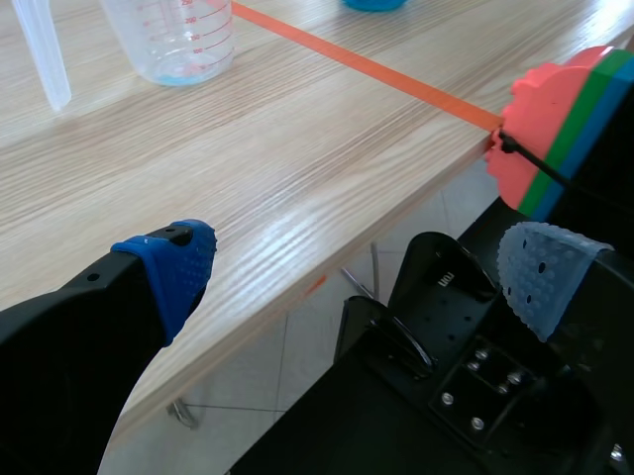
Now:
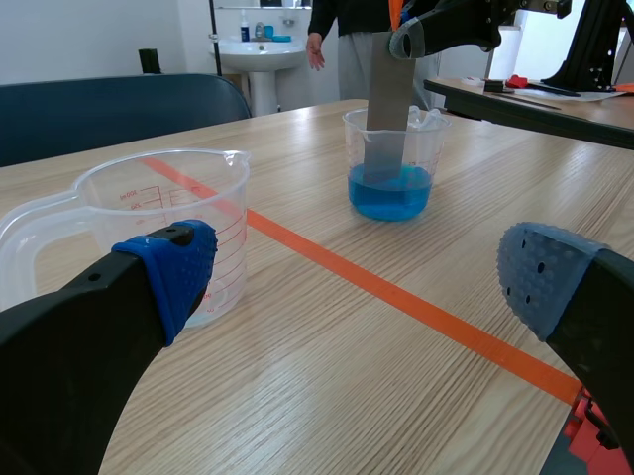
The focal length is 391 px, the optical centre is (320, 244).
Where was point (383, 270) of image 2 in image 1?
[360, 48]
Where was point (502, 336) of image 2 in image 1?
[451, 92]
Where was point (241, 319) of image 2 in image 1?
[231, 81]
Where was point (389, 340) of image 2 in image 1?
[354, 94]
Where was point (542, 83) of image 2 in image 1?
out of view
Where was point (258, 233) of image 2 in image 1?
[247, 22]
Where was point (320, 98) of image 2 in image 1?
out of view
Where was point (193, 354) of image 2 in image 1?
[193, 103]
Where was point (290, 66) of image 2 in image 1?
out of view
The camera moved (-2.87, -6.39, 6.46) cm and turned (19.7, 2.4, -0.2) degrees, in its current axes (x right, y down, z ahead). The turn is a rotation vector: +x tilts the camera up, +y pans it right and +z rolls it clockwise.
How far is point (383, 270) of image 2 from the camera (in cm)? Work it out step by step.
Same point in image 1: (360, 48)
Lens distortion: small
Corrected for the turn = (360, 48) rotated by (-19.7, -2.4, 0.2) degrees = (341, 197)
Disparity in y = 197 − 270 = -73 px
Pixels from centre = 197 − 244 = -47 px
Depth = (focal length × move down − pixels from centre × move ahead) ÷ disparity = (391 × (-6.39) − (-47) × 6.46) ÷ (-73) = (-2498.49 − (-303.62)) ÷ (-73) = -2194.87 ÷ (-73) = 30.1 cm
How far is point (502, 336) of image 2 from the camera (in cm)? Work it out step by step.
Same point in image 1: (451, 92)
Lens distortion: small
Corrected for the turn = (451, 92) rotated by (-19.7, -2.4, 0.2) degrees = (425, 235)
Disparity in y = 235 − 336 = -101 px
Pixels from centre = 235 − 244 = -9 px
Depth = (focal length × move down − pixels from centre × move ahead) ÷ disparity = (391 × (-6.39) − (-9) × 6.46) ÷ (-101) = (-2498.49 − (-58.14)) ÷ (-101) = -2440.35 ÷ (-101) = 24.2 cm
